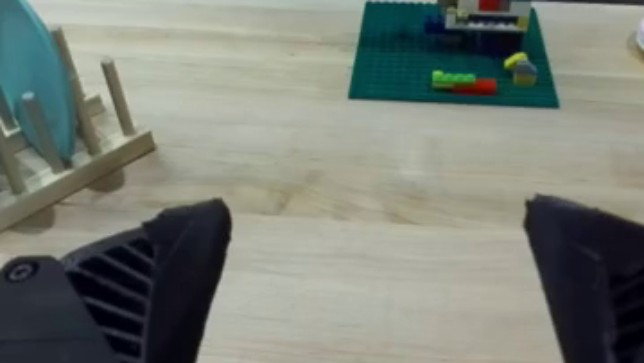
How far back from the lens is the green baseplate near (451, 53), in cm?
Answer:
54.1
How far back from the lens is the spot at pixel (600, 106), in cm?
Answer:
48.3
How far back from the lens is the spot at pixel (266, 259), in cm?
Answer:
38.6
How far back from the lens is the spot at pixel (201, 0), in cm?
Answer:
63.8
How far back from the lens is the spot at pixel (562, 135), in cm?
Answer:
46.1
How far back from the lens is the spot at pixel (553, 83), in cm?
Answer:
51.0
